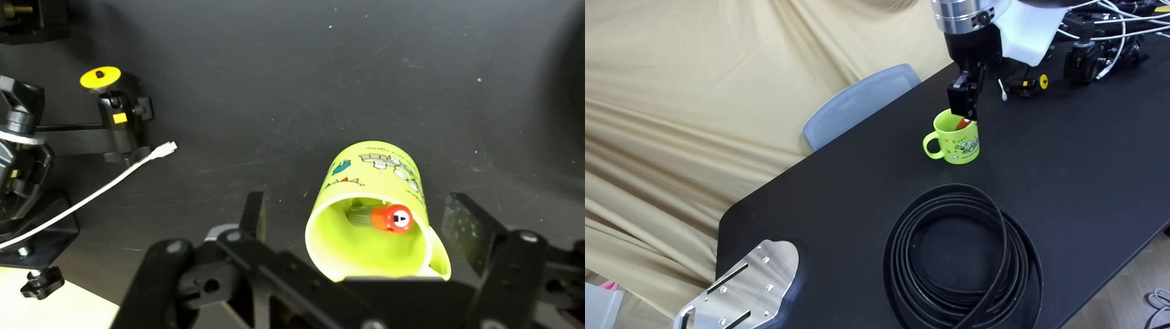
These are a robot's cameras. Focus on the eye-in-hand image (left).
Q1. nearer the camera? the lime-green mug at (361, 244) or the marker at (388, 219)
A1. Looks like the marker.

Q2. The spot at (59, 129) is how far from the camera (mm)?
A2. About 320 millimeters from the camera.

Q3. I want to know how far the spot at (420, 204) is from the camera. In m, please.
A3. 0.231 meters, roughly.

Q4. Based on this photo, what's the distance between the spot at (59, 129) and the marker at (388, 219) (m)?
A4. About 0.312 meters, straight-line.

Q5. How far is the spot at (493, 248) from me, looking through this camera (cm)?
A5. I'd estimate 12.3 centimeters.

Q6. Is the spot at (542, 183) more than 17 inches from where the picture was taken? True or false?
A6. False

